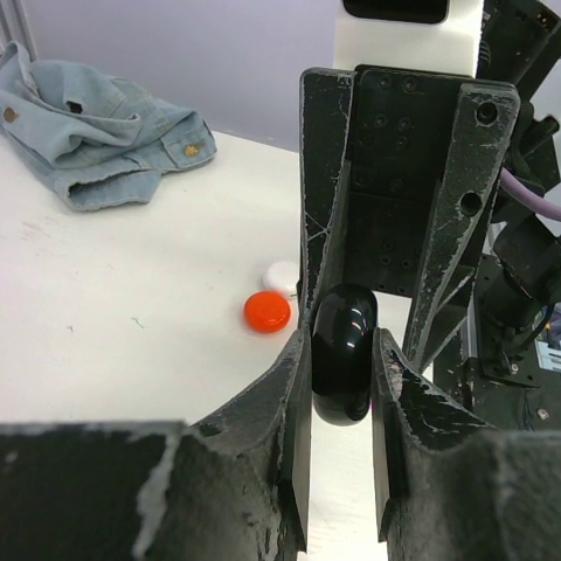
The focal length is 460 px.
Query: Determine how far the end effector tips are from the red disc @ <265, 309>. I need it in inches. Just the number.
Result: 13.1
